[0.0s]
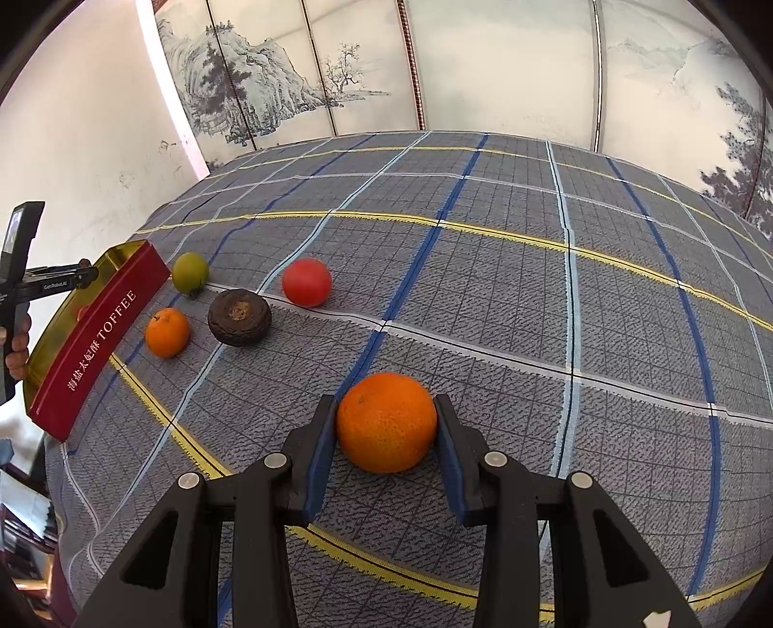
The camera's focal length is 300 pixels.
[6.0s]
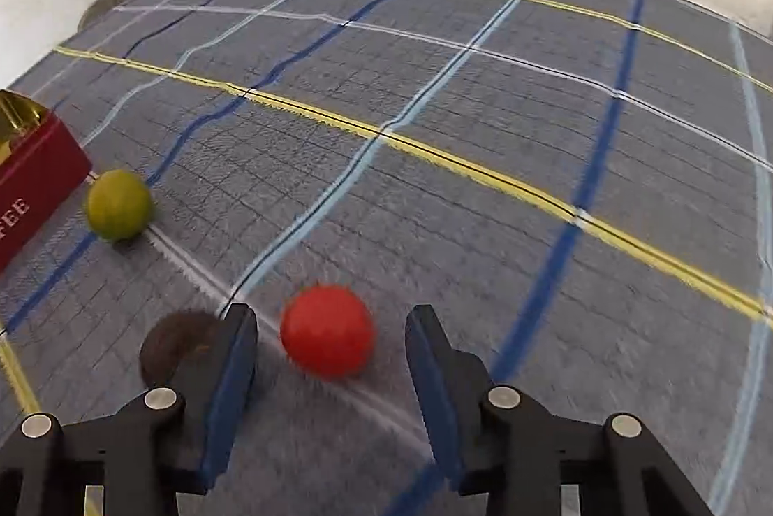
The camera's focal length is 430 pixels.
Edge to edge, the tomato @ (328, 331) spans 3.3 centimeters.
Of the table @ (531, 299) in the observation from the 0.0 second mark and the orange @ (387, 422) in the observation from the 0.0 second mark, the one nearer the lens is the orange.
